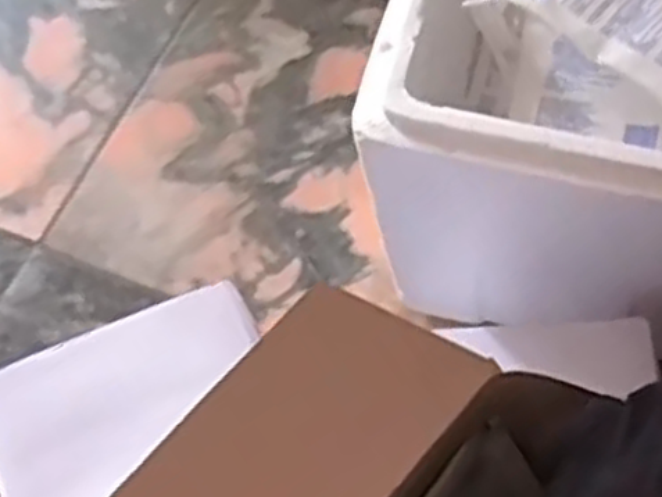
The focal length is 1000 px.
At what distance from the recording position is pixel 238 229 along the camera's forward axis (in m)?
0.95

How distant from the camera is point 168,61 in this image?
3.414 ft

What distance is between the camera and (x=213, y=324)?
0.71 meters

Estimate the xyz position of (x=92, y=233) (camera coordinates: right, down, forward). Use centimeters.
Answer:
(-21.5, -1.2, 98.9)

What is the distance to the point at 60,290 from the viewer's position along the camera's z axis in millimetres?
966

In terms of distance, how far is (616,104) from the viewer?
65.0cm

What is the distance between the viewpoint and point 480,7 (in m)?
0.68

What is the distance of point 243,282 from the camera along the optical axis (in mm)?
933

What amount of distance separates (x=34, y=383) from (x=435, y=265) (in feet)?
0.94

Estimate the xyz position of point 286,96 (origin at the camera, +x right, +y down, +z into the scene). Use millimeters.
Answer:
(-38, -146, 1007)

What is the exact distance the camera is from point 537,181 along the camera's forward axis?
2.025ft

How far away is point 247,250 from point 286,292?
0.06m

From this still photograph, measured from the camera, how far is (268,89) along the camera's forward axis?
101.1 cm

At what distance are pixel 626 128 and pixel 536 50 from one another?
3.35 inches

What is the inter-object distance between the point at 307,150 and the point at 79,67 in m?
0.25

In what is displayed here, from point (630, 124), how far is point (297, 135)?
41.5 centimetres

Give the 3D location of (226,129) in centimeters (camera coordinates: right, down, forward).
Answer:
(-9.4, -11.2, 100.4)
